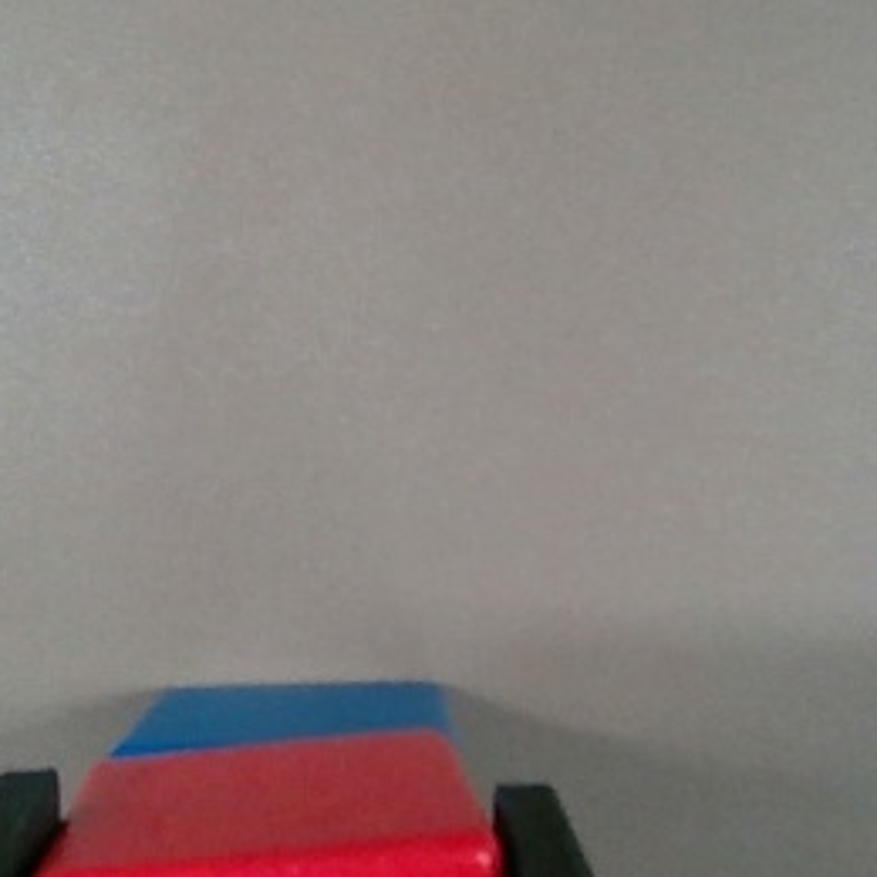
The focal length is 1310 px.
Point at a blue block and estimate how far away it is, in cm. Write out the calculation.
Pixel: (200, 716)
Endpoints: (141, 724), (444, 701)
Span in the image = √((444 − 141)² + (724 − 701)²) = 304 px
True span ≈ 5.1 cm
Distance = focal length × true span / span in the image = 1310 × 5.1 / 304 = 22.0 cm
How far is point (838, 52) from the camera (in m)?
0.236
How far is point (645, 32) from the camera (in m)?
0.237
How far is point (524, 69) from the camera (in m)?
0.237
